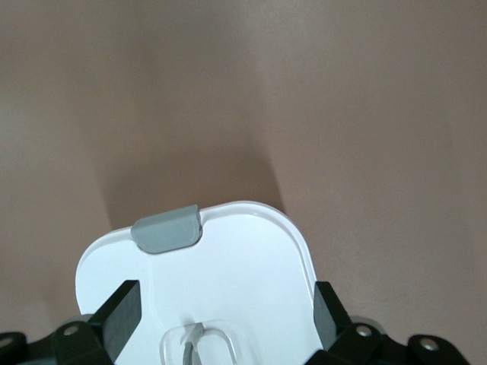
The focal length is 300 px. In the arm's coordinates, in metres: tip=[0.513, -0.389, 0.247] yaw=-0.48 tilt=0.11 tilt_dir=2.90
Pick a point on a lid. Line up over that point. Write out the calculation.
Lid: at (228, 266)
Going straight down, the gripper lands at: (245, 243)
Error right in the picture ≈ -0.016 m
Error up in the picture ≈ -0.022 m
Picture right, in the arm's axes = (cos(yaw), sin(yaw)) = (cos(-0.48), sin(-0.48)) = (0.887, -0.462)
Picture up, in the arm's axes = (-sin(yaw), cos(yaw)) = (0.462, 0.887)
Move = error right * picture right + error up * picture up = -0.016 * (0.887, -0.462) + (-0.022) * (0.462, 0.887) = (-0.024, -0.012) m
New position = tip + move = (0.513, -0.389) + (-0.024, -0.012) = (0.489, -0.401) m
Length of the move = sqrt((-0.024)^2 + (-0.012)^2) = 0.027 m
Already lined up (within 0.02 m)? 0.027 >= 0.02, so no
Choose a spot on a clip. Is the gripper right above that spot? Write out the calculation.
Clip: at (168, 229)
Going straight down, the gripper lands at: (245, 243)
Error right in the picture ≈ -0.069 m
Error up in the picture ≈ 0.013 m
Picture right, in the arm's axes = (cos(yaw), sin(yaw)) = (cos(-0.48), sin(-0.48)) = (0.887, -0.462)
Picture up, in the arm's axes = (-sin(yaw), cos(yaw)) = (0.462, 0.887)
Move = error right * picture right + error up * picture up = -0.069 * (0.887, -0.462) + 0.013 * (0.462, 0.887) = (-0.055, 0.043) m
New position = tip + move = (0.513, -0.389) + (-0.055, 0.043) = (0.458, -0.346) m
Length of the move = sqrt((-0.055)^2 + 0.043^2) = 0.070 m
Lined up (within 0.02 m)? 0.070 >= 0.02, so no
